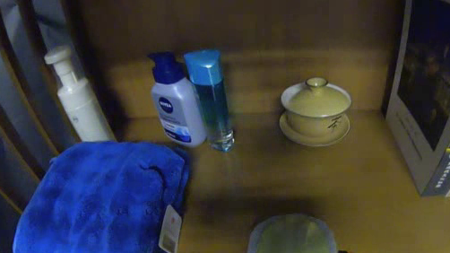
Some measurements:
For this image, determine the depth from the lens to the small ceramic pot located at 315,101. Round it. 34 centimeters
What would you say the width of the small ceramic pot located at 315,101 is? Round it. 8 centimeters
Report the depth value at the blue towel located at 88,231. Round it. 22 centimeters
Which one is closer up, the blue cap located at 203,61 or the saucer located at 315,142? the blue cap
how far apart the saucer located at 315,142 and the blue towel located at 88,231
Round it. 28 centimeters
